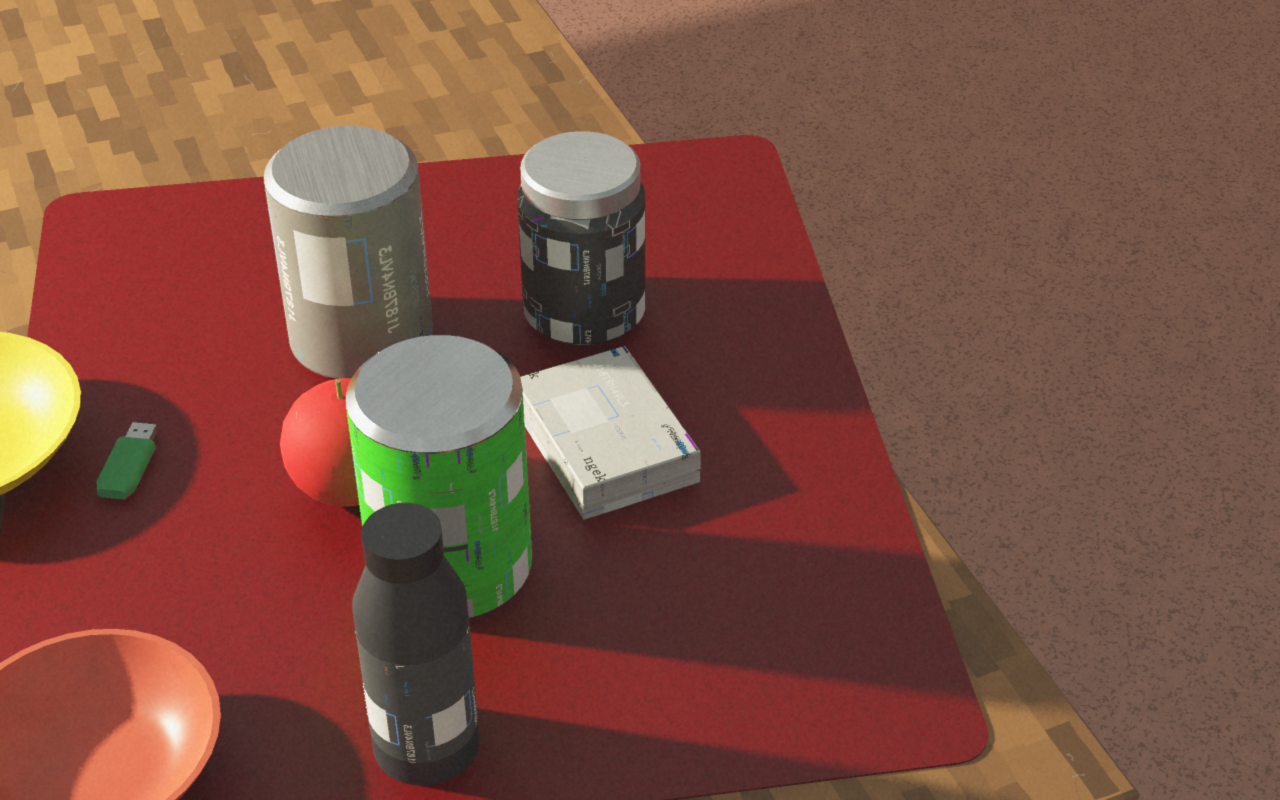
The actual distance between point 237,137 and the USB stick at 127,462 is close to 0.291 meters.
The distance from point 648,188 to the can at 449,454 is 0.360 meters.
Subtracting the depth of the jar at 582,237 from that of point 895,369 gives 1.234 meters.
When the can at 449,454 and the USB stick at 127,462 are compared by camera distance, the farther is the USB stick.
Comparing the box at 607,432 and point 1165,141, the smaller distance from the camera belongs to the box at 607,432.
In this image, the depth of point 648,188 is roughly 1.104 meters.
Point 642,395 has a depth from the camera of 0.937 meters.
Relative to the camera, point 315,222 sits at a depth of 0.908 meters.
